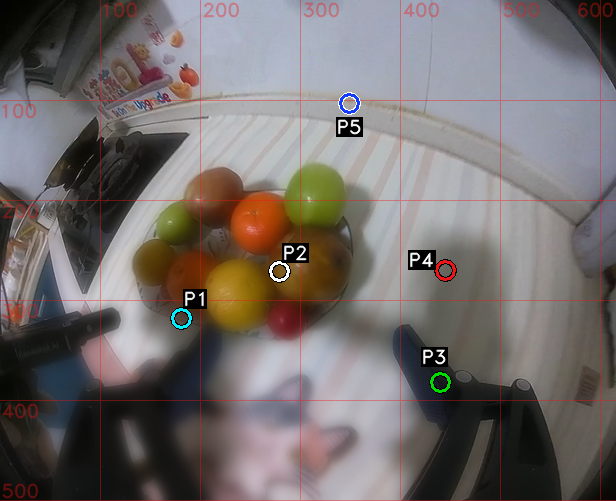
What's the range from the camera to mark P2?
17.8 cm
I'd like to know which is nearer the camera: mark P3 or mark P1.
mark P3
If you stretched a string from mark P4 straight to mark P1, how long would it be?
27.4 cm
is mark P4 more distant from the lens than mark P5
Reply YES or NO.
NO
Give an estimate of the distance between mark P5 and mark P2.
26.5 cm
